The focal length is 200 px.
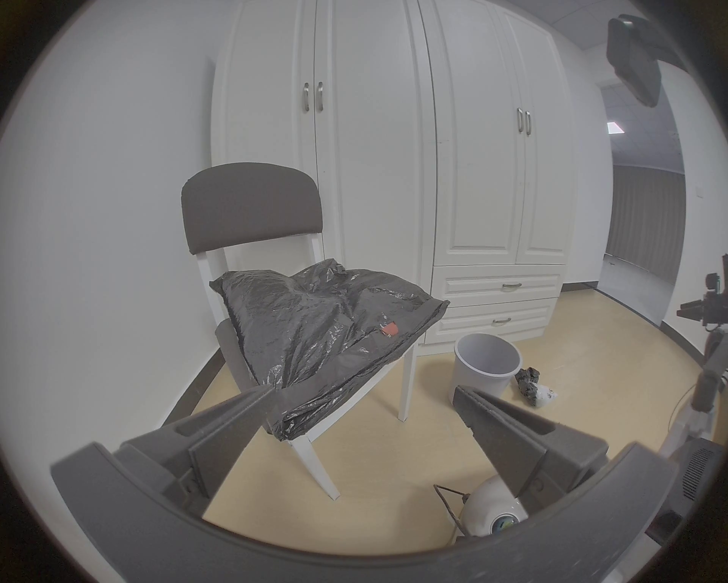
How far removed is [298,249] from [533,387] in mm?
1018

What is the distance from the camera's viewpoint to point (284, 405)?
16.6 cm

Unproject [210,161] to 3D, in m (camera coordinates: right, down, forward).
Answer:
(-0.570, -0.486, 0.527)

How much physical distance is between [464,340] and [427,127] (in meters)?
0.744

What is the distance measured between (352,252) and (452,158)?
48.3 centimetres

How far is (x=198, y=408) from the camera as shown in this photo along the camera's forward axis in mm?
591

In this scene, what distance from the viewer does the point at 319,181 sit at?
1.905ft

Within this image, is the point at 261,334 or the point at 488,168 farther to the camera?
the point at 488,168

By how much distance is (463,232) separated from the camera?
0.665 meters

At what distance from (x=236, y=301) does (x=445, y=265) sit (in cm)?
68.3

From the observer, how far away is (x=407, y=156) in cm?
55.6

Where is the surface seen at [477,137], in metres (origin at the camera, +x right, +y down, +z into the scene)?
(0.400, -0.549, 0.522)

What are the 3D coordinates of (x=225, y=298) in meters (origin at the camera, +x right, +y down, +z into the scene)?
(-0.280, 0.012, 0.346)

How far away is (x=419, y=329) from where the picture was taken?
31.8cm

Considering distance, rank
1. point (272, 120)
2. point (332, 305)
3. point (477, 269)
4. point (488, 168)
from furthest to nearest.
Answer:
point (477, 269)
point (488, 168)
point (272, 120)
point (332, 305)

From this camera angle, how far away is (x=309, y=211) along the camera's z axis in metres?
0.551

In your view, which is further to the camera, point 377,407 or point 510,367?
point 377,407

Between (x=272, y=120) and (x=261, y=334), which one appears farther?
(x=272, y=120)

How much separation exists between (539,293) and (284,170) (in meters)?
1.197

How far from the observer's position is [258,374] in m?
0.191

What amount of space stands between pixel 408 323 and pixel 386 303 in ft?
0.171

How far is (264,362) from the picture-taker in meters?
0.202

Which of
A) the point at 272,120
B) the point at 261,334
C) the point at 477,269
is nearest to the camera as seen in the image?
the point at 261,334
